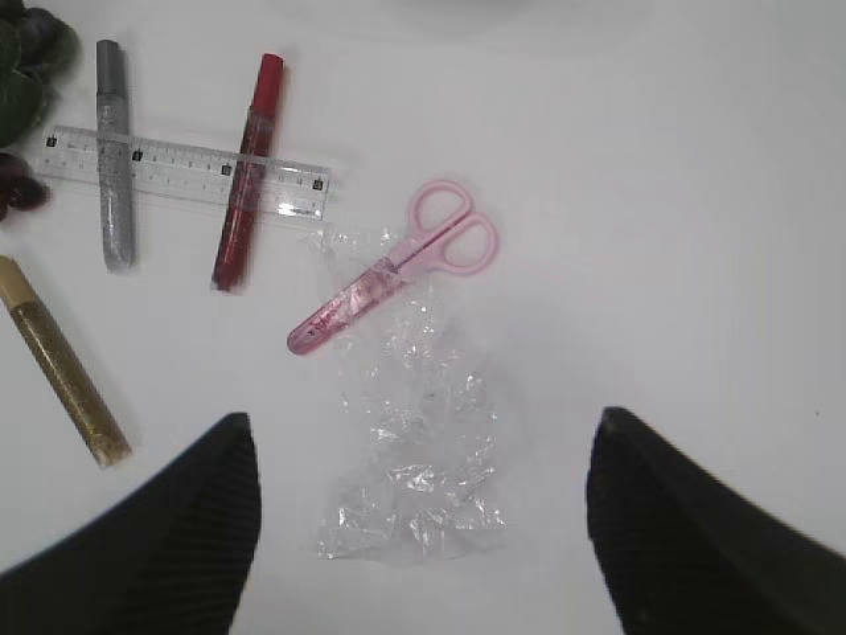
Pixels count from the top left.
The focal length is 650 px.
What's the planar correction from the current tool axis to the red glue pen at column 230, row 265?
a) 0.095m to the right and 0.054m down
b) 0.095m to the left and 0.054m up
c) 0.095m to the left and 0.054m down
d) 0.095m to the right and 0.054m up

c)

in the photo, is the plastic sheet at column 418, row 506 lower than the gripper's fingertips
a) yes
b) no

a)

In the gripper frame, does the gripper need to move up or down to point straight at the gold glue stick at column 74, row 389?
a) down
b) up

a)

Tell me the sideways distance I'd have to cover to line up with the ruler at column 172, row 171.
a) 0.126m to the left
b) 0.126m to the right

a)

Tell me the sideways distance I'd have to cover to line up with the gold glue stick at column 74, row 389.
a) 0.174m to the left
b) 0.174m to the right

a)

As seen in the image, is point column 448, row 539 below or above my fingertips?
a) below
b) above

a)

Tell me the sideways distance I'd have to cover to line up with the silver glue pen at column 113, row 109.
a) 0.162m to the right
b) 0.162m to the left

b)

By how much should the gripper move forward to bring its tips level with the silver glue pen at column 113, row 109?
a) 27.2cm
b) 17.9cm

a)

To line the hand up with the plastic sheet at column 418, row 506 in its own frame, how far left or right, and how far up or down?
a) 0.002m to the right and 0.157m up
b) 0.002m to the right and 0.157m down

b)

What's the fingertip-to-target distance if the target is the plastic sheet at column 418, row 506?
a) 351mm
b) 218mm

b)

